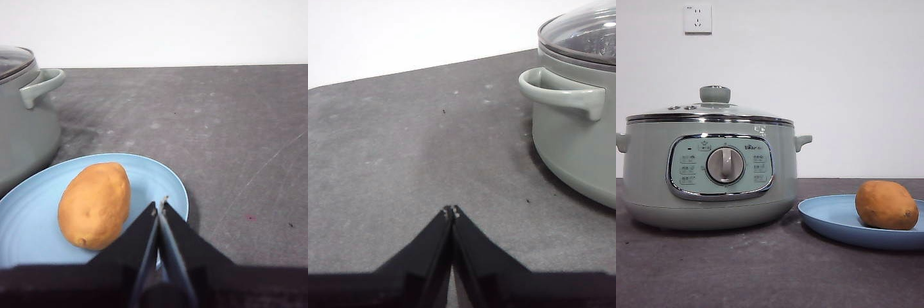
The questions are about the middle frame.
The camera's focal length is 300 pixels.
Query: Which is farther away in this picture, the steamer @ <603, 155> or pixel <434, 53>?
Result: pixel <434, 53>
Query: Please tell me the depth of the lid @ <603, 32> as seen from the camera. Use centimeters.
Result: 35.2 cm
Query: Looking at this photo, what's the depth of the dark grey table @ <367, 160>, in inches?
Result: 16.2 in
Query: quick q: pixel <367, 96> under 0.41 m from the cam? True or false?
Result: false
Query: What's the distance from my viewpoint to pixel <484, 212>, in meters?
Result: 0.299 m
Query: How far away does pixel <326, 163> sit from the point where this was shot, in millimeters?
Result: 419 mm
